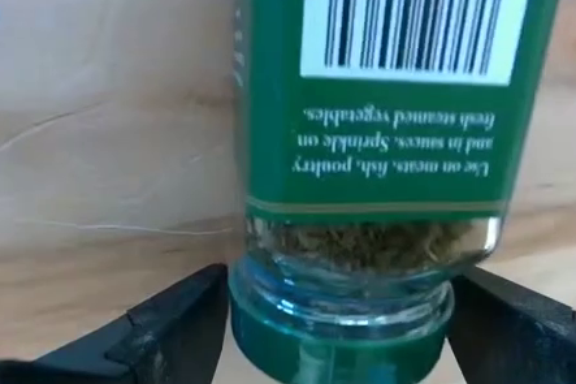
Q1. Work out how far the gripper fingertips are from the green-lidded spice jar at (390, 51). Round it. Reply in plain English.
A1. The separation between the fingertips and the green-lidded spice jar measures 3 in.

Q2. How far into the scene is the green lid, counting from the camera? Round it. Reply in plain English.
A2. Judging by eye, the green lid is 3 in from the camera.

